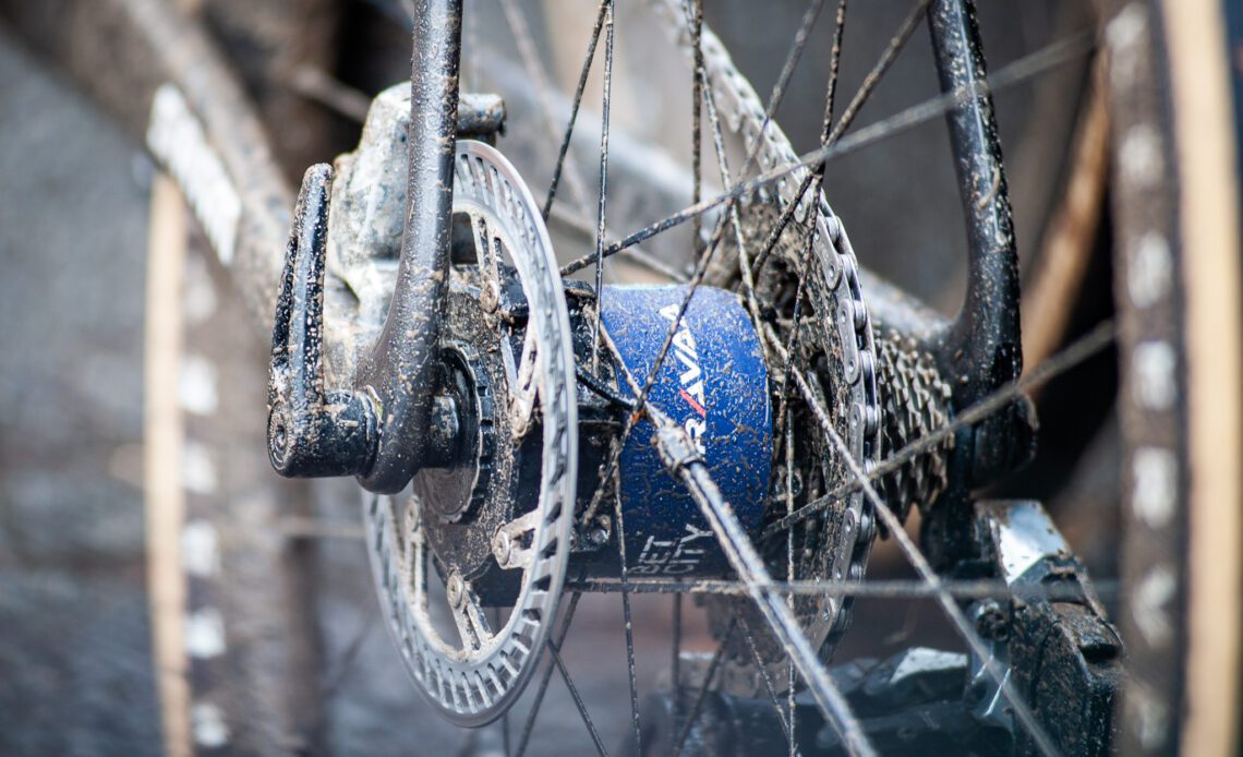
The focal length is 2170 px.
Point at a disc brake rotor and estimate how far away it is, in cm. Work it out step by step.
Position in the image: (532, 533)
Edge pixels: (462, 722), (503, 156)
Apparent span = √((503 − 462)² + (722 − 156)²) = 567 px
Real span ≈ 15.8 cm
Depth = focal length × real span / apparent span = 2170 × 15.8 / 567 = 60.5 cm
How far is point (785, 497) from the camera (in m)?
0.632
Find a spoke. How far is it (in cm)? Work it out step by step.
Position in the image: (853, 589)
Edge pixels: (569, 586), (1118, 593)
Apparent span = √((1118 − 569)² + (593 − 586)²) = 549 px
Real span ≈ 14.2 cm
Depth = focal length × real span / apparent span = 2170 × 14.2 / 549 = 56.1 cm
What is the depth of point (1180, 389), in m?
0.487
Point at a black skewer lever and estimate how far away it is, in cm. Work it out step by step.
Position in the image: (298, 359)
Edge pixels: (308, 170), (320, 473)
Apparent span = √((320 − 308)² + (473 − 170)²) = 303 px
Real span ≈ 8.6 cm
Depth = focal length × real span / apparent span = 2170 × 8.6 / 303 = 61.6 cm
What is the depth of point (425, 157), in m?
0.610
